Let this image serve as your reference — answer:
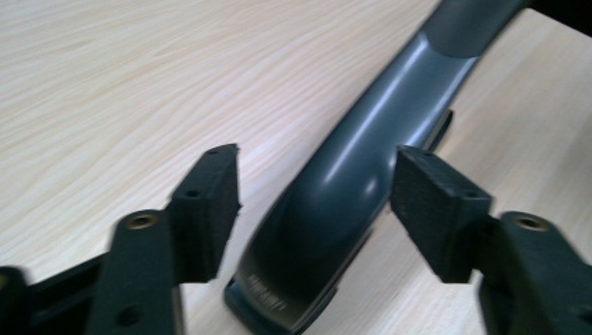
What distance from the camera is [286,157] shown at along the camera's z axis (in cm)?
23.6

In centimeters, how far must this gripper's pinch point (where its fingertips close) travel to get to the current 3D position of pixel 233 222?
3.7

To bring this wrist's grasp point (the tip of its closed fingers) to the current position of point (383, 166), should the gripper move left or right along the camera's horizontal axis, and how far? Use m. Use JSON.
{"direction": "right", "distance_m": 0.030}

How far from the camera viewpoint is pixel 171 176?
21.7 cm

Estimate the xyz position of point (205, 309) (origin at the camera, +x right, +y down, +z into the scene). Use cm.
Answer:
(-5.2, 8.2, 17.4)

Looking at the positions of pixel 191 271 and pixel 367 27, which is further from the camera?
pixel 367 27

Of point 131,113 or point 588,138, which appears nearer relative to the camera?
point 131,113

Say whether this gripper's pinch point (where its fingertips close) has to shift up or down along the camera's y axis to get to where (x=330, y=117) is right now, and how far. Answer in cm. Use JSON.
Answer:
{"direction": "up", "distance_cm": 4.5}

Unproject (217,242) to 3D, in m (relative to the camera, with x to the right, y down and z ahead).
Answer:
(-0.021, 0.020, 0.080)

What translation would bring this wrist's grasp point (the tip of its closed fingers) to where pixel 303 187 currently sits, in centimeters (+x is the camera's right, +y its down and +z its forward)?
(-0.7, 0.7, 2.3)

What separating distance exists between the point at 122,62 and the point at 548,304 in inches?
12.79

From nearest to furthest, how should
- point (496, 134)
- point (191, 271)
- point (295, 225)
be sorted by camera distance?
point (191, 271)
point (295, 225)
point (496, 134)

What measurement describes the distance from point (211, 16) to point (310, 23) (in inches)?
4.23

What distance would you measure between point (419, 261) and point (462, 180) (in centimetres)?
14.1

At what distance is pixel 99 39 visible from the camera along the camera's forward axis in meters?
0.289

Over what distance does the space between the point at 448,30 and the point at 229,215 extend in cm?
14.9

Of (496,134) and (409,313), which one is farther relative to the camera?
(496,134)

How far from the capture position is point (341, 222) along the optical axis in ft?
0.427

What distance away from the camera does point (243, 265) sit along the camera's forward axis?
0.459 ft

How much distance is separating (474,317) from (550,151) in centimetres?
17.5

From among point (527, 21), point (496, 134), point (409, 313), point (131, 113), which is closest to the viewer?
point (409, 313)

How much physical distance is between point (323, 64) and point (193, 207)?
0.838 feet

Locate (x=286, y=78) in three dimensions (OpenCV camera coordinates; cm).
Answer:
(-0.9, -8.3, 28.2)

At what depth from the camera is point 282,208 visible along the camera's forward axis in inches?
5.30

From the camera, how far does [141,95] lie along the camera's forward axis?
256mm

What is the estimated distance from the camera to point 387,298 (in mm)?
186

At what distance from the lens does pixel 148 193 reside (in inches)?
8.22
